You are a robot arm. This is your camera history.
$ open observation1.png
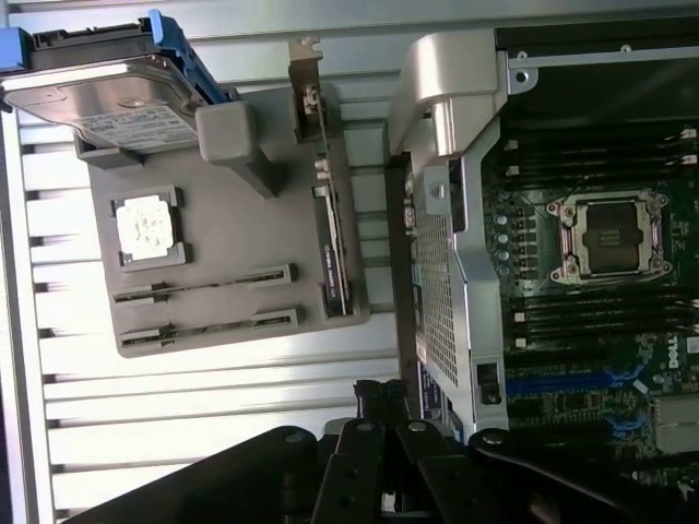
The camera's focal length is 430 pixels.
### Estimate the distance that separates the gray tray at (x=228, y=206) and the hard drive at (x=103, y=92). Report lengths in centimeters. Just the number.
14

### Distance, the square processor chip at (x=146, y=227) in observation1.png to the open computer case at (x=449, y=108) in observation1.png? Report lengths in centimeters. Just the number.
26

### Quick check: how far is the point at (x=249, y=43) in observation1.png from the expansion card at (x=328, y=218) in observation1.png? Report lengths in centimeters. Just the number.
19

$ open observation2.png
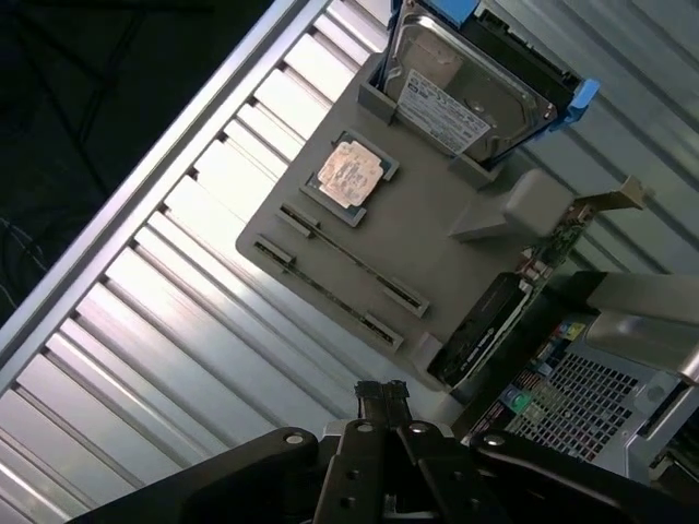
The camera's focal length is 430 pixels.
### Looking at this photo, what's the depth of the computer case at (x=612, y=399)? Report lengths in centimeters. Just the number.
25

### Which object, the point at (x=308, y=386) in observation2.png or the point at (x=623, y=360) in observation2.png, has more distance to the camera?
point at (x=308, y=386) in observation2.png

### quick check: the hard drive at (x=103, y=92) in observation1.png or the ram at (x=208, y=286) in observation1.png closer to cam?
hard drive

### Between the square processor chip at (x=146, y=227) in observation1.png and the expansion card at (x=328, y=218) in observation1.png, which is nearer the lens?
expansion card

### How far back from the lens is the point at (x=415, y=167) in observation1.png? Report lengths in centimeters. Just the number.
31

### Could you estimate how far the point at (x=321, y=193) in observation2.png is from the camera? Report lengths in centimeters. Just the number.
35

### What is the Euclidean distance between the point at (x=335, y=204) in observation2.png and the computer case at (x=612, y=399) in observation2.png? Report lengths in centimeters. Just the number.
23

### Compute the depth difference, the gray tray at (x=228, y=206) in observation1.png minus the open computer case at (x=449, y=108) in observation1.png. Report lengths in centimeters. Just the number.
15

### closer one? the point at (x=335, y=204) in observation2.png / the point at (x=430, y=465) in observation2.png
point at (x=430, y=465) in observation2.png

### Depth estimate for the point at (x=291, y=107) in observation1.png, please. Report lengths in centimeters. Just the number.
32

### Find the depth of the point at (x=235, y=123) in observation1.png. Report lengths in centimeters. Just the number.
22

